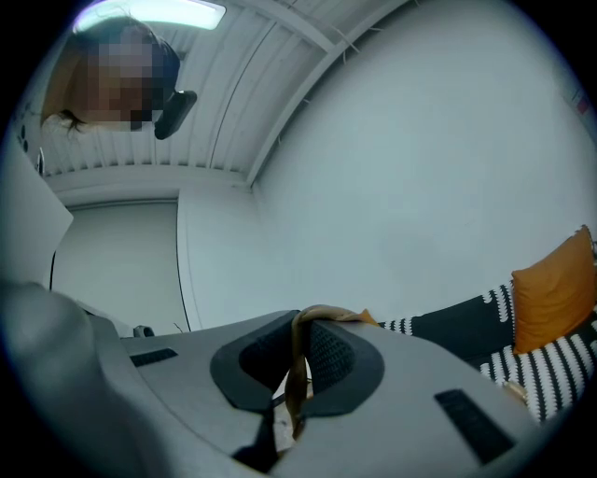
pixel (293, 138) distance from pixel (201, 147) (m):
1.15
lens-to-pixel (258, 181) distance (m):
1.98
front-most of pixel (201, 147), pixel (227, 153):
pixel (201, 147)
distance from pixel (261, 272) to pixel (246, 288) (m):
0.26
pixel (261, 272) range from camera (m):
1.59
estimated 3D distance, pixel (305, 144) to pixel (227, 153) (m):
1.08
